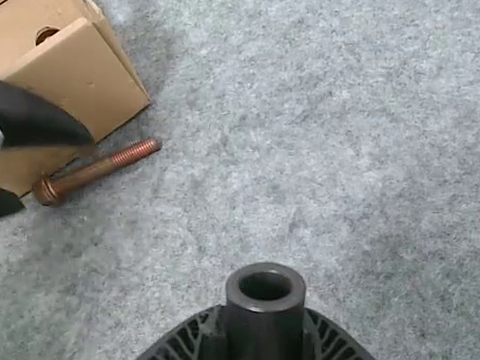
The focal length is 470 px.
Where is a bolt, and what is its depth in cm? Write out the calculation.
Pixel: (50, 191)
Edge pixels: (35, 195), (151, 154)
Apparent size = √((151 − 35)² + (195 − 154)²) = 123 px
Physical size ≈ 7.0 cm
Depth = focal length × physical size / apparent size = 470 × 7.0 / 123 = 26.7 cm
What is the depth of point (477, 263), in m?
0.221
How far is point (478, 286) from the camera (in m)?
0.217
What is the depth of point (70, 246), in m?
0.271
